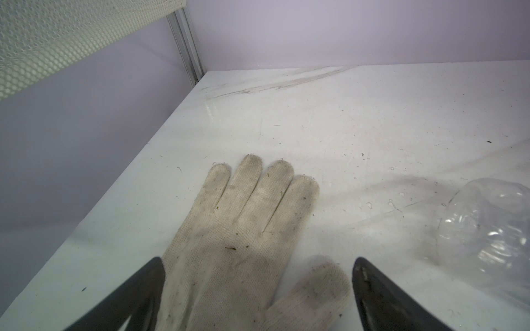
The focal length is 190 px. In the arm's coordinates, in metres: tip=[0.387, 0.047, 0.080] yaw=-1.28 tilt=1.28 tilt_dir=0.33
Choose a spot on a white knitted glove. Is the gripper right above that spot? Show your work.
White knitted glove: at (243, 218)
Going straight down, the gripper lands at: (269, 298)
Error right in the picture ≈ -0.021 m
Error up in the picture ≈ 0.060 m
Picture right, in the arm's axes = (cos(yaw), sin(yaw)) = (cos(-1.28), sin(-1.28)) = (0.287, -0.958)
Picture up, in the arm's axes = (-sin(yaw), cos(yaw)) = (0.958, 0.287)
Move = error right × picture right + error up × picture up = -0.021 × (0.287, -0.958) + 0.060 × (0.958, 0.287) = (0.051, 0.037) m
New position = tip + move = (0.387, 0.047) + (0.051, 0.037) = (0.438, 0.084) m
Length of the move = √(0.051² + 0.037²) = 0.063 m
Lined up (within 0.02 m)? 0.063 ≥ 0.02, so no
